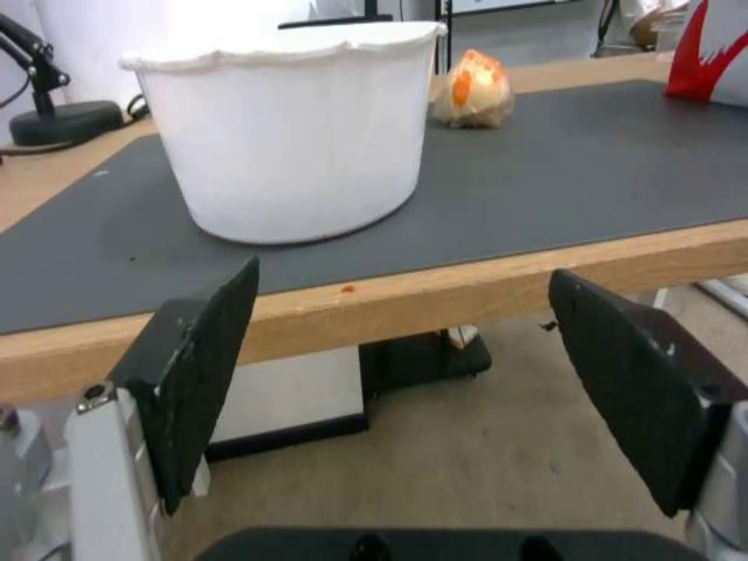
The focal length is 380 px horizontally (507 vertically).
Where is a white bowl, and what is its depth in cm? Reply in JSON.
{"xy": [292, 131], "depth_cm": 22.4}
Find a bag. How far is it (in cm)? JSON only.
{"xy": [710, 59], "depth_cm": 45.1}
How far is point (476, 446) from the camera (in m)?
1.096
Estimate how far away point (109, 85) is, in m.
0.724
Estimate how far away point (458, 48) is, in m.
2.815
